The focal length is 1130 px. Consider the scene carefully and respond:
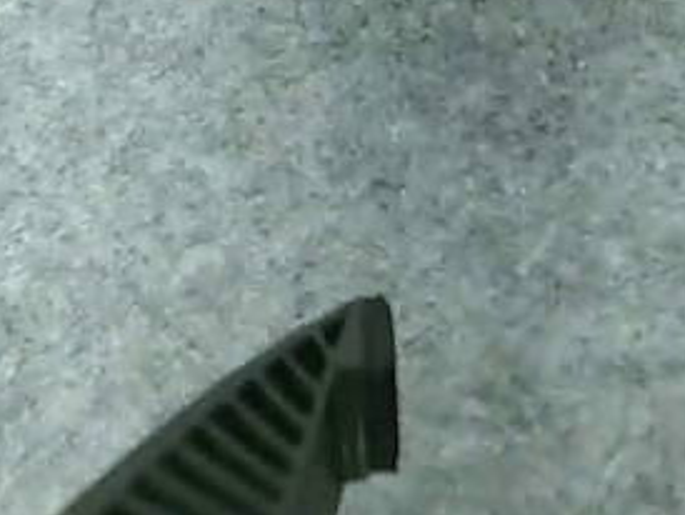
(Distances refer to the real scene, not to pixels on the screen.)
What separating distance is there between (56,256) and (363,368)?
0.132 m

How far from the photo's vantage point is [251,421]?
0.110 meters

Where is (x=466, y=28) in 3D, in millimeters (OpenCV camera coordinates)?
(25, -46, 225)

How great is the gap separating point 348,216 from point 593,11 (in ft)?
0.213

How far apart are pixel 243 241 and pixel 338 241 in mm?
19

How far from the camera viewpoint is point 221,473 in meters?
0.103

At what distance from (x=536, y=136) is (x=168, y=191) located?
0.075m

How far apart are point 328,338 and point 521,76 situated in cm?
11.6

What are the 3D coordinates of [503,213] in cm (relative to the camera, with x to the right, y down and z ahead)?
(3.2, -0.9, 22.3)

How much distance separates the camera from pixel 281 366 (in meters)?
0.119

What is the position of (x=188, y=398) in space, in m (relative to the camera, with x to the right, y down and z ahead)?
(-0.030, 0.027, 0.231)

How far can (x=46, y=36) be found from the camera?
0.775ft

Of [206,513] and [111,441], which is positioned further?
[111,441]

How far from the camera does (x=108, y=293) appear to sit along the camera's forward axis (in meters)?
0.233

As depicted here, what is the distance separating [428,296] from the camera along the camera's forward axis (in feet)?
0.738

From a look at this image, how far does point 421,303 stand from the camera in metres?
0.225

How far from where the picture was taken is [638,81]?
8.67 inches

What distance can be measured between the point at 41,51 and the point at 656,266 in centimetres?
13.2

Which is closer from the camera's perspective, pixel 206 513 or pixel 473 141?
pixel 206 513

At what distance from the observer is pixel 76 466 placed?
23.3 centimetres
